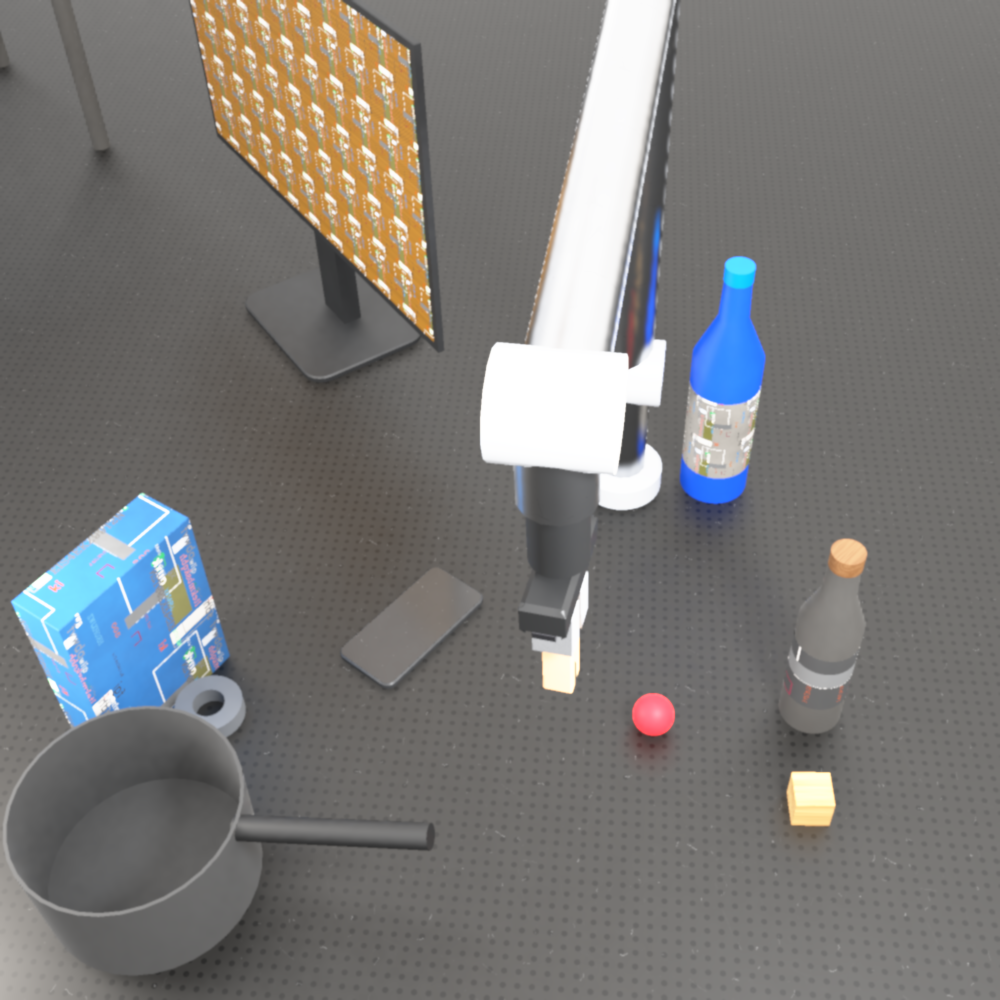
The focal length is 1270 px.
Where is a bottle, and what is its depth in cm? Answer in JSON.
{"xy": [825, 644], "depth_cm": 113.2}
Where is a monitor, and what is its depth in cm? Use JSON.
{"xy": [335, 166], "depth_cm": 145.2}
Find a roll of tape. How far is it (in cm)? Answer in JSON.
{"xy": [214, 692], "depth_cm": 126.6}
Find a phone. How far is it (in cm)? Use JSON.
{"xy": [411, 627], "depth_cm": 132.5}
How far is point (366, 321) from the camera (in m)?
1.687
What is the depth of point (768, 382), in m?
1.593
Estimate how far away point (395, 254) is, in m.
1.412
